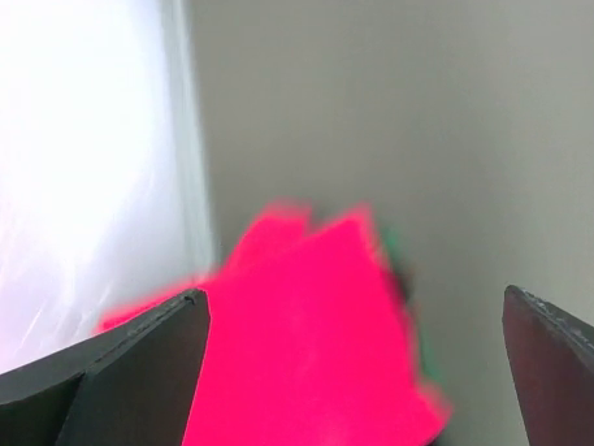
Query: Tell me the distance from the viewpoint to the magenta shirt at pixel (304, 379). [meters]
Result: 0.347 meters
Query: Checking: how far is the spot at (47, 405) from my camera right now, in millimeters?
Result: 76 millimeters
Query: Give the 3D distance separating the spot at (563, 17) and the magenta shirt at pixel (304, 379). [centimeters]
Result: 37.6 centimeters
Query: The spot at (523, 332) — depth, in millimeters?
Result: 125 millimeters
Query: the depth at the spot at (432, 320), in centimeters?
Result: 42.7 centimeters
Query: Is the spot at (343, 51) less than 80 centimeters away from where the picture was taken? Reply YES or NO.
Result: YES
